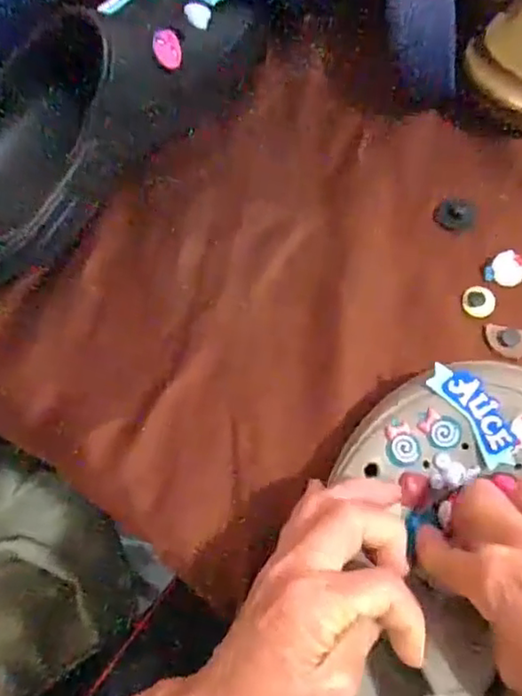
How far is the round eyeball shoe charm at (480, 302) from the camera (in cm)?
41.2
